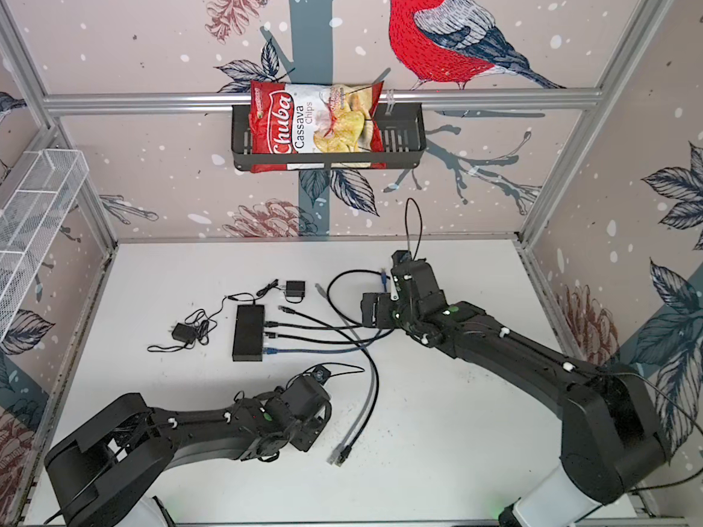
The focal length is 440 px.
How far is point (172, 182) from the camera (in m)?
1.154
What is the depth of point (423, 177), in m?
1.162
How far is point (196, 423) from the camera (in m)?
0.528
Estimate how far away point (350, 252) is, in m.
1.278
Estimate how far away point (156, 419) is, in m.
0.487
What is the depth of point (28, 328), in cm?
92.7
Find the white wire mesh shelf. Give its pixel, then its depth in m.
(11, 244), 0.808 m
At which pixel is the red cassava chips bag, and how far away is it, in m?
(283, 117), 0.907 m
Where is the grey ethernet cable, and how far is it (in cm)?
(332, 452), 85.7 cm
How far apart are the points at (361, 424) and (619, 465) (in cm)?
49.2
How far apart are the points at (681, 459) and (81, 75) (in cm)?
138.0
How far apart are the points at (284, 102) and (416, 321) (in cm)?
51.6
